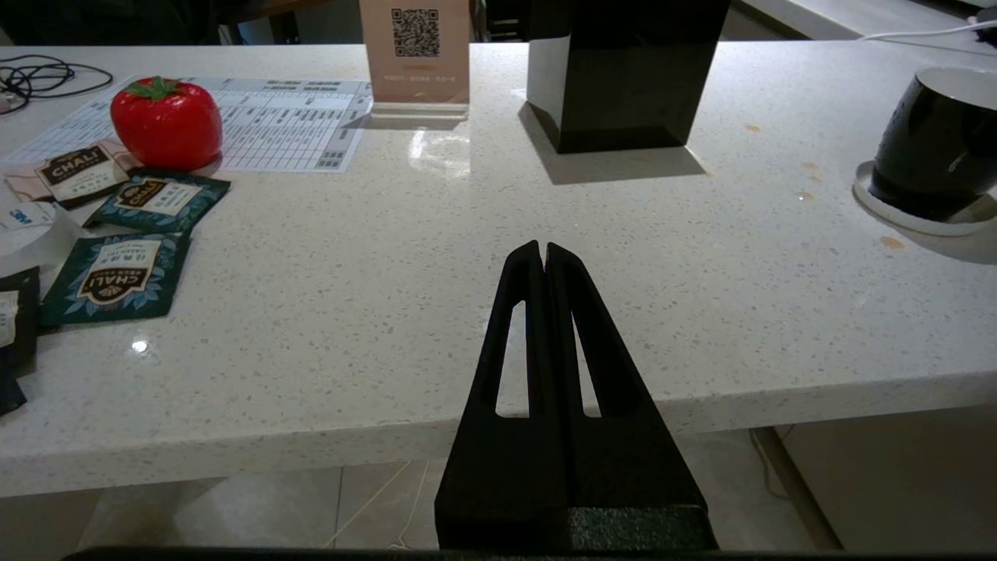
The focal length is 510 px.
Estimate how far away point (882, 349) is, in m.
0.31
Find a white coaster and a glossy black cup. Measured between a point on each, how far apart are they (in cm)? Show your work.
White coaster: pixel (977, 215), depth ≈ 41.0 cm
Glossy black cup: pixel (936, 158), depth ≈ 37.8 cm
Difference in the image plane ≈ 7.3 cm
Depth difference = 41.0 − 37.8 = 3.2 cm
Distance = √(difference in the image plane² + depth difference²) = √(7.3² + 3.2²) = 8.0 cm
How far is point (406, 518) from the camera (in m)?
1.09
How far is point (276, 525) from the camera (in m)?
1.08
